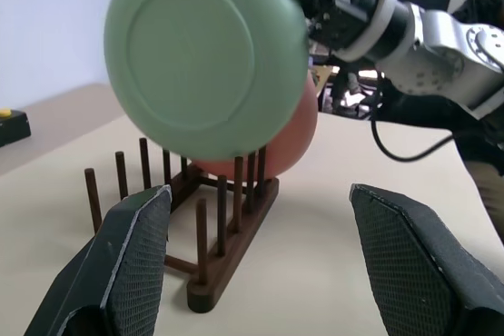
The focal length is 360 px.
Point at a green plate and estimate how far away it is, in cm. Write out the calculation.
Location: (206, 50)
Endpoints: (105, 53), (307, 53)
Size in the image = 307 - 105 = 202 px
True size ≈ 16.2 cm
Distance = focal length × true size / size in the image = 360 × 16.2 / 202 = 28.9 cm
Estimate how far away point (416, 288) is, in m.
0.069
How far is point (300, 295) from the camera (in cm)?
29.4
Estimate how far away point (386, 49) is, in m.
0.288
